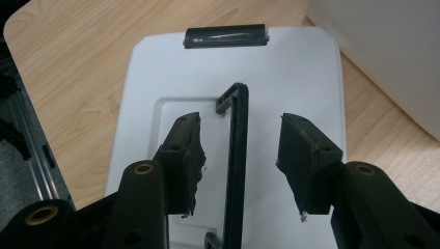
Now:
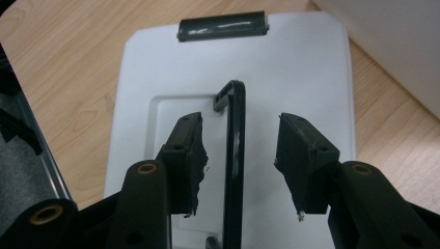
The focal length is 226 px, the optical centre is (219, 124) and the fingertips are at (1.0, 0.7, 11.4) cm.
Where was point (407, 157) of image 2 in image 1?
[392, 160]
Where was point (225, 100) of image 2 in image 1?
[229, 101]
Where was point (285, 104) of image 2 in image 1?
[283, 108]
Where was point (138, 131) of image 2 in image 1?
[141, 131]
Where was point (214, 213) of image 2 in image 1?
[214, 211]
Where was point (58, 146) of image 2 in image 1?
[59, 145]
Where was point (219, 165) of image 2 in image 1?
[221, 164]
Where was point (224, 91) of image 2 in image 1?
[228, 93]
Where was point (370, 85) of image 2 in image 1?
[359, 95]
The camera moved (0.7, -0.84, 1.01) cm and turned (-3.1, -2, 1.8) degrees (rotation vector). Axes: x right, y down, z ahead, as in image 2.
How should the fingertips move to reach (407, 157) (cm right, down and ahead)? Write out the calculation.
Match in image 1: (392, 160)
Lens distortion: small
Without the rotation = (392, 160) rotated by (3.1, 2, -1.8) degrees = (405, 143)
Parallax in y = 143 − 157 = -14 px
Pixels from centre = 143 − 124 = 19 px
Depth = (focal length × move down − pixels from centre × move ahead) ÷ parallax = (226 × (-0.84) − 19 × 1.01) ÷ (-14) = (-189.84 − 19.19) ÷ (-14) = -209.03 ÷ (-14) = 14.9 cm
Right of the camera = (x − centre x) × depth ÷ focal length = (407 − 219) × 14.9 ÷ 226 = 12.4 cm
Down from the camera = (y − centre y) × depth ÷ focal length = (157 − 124) × 14.9 ÷ 226 = 2.2 cm
From the fingertips = (right, down, depth) − fingertips = (12.4, 2.2, 14.9) − (1.0, 0.7, 11.4) = (11.4, 1.5, 3.5) cm
Is that point where the fingertips would close? no
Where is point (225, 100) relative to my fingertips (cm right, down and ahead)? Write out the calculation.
Match in image 1: (229, 101)
Lens distortion: small
Without the rotation = (229, 101) rotated by (3.1, 2, -1.8) degrees = (236, 88)
Parallax in y = 88 − 100 = -12 px
Pixels from centre = 88 − 124 = -36 px
Depth = (focal length × move down − pixels from centre × move ahead) ÷ parallax = (226 × (-0.84) − (-36) × 1.01) ÷ (-12) = (-189.84 − (-36.36)) ÷ (-12) = -153.48 ÷ (-12) = 12.8 cm
Right of the camera = (x − centre x) × depth ÷ focal length = (225 − 219) × 12.8 ÷ 226 = 0.3 cm
Down from the camera = (y − centre y) × depth ÷ focal length = (100 − 124) × 12.8 ÷ 226 = -1.4 cm
From the fingertips = (right, down, depth) − fingertips = (0.3, -1.4, 12.8) − (1.0, 0.7, 11.4) = (-0.7, -2.1, 1.4) cm
Is that point where the fingertips would close? no
